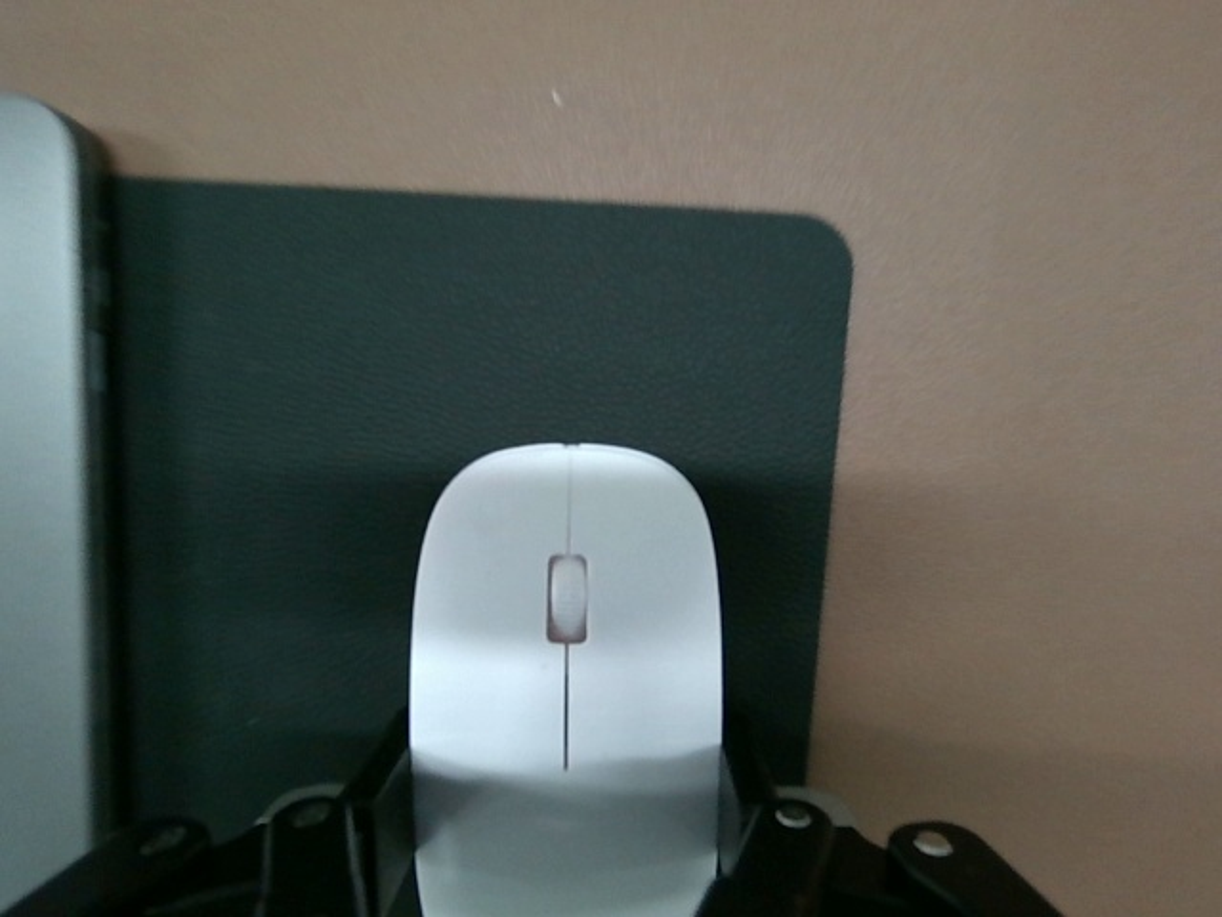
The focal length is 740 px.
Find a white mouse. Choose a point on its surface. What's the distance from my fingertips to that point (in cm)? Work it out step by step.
Where the fingertips would meet: at (570, 746), depth ≈ 16.4 cm
White mouse: at (566, 688), depth ≈ 13.1 cm
Ahead = object depth - fingertip depth = 13.1 - 16.4 = -3.3 cm
Right of the fingertips ≈ 0.1 cm
Down from the fingertips ≈ -2.3 cm
Total distance = sqrt(ahead^2 + right^2 + down^2) = sqrt((-3.3)^2 + 0.1^2 + (-2.3)^2) = 4.0 cm
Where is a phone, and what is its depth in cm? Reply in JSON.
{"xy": [58, 801], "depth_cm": 15.1}
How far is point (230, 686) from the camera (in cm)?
15.7
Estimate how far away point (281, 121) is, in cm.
14.8
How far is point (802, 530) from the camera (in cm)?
15.2
